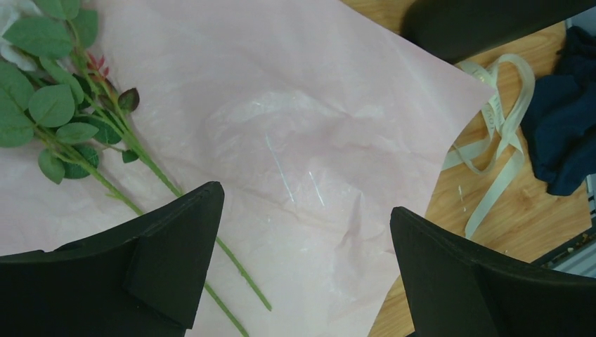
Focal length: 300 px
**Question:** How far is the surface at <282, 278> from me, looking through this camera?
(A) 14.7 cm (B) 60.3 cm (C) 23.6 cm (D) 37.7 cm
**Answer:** (D)

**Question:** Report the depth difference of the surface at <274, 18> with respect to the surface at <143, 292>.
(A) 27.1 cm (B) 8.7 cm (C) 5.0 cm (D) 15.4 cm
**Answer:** (A)

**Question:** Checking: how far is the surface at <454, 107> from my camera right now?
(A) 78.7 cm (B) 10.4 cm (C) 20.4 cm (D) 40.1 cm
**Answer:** (D)

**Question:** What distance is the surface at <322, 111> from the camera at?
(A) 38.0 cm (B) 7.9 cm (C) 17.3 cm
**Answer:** (A)

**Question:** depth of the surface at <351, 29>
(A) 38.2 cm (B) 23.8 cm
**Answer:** (A)

